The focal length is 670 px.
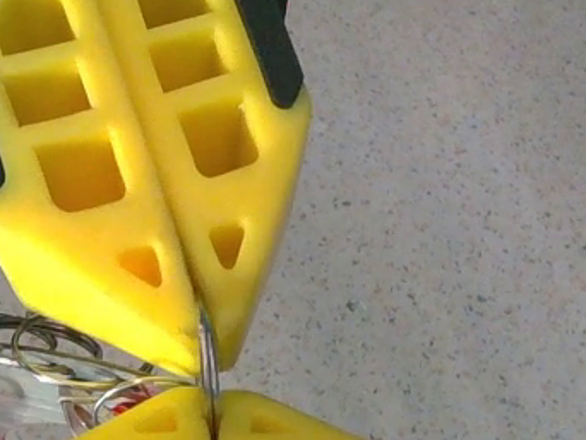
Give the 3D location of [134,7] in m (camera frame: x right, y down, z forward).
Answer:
(-0.023, -0.031, 0.095)

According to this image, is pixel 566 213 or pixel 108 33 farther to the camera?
pixel 566 213

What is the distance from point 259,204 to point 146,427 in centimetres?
3.3

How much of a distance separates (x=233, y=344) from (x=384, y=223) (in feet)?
0.96

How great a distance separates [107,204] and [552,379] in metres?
0.31

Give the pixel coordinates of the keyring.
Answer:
(208, 362)

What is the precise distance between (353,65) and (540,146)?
5.13 inches

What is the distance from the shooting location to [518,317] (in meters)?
0.37

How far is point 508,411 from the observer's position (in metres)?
0.33

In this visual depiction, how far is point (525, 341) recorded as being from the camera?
1.176 ft

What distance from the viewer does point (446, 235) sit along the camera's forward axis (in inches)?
15.21

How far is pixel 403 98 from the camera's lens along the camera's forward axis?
0.45 meters

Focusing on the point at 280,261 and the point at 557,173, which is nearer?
the point at 280,261

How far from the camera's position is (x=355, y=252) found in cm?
36.2

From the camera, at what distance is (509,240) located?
0.40 m

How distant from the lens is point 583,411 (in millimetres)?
343

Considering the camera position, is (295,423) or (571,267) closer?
(295,423)

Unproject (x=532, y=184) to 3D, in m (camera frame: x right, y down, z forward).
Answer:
(0.144, -0.023, 0.429)
